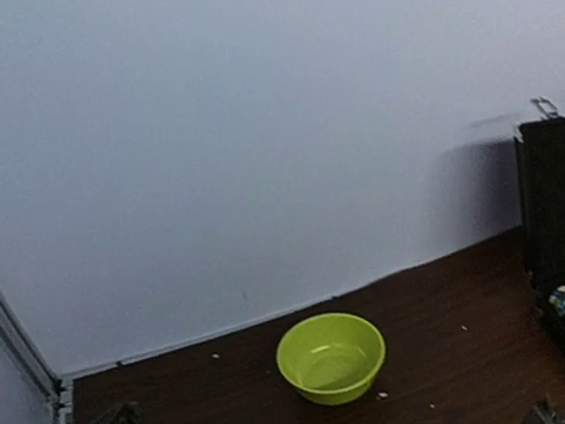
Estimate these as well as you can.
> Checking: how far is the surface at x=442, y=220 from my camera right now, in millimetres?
623
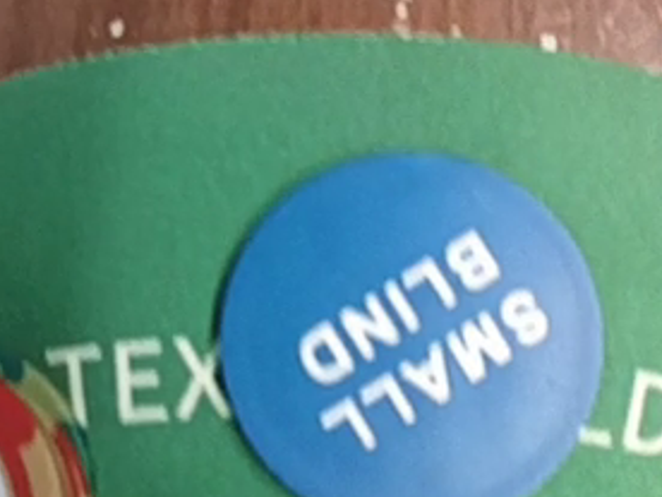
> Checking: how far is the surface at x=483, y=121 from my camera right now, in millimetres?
109
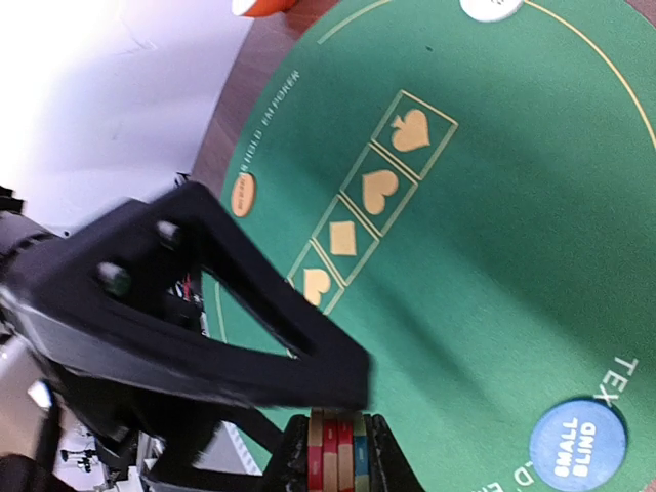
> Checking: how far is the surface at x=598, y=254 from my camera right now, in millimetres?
126
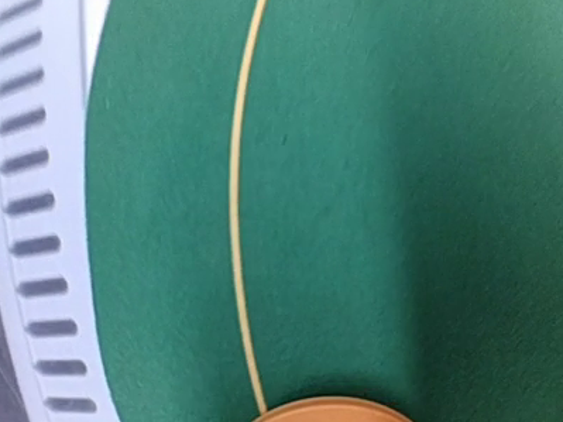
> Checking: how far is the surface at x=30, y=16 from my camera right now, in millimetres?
112
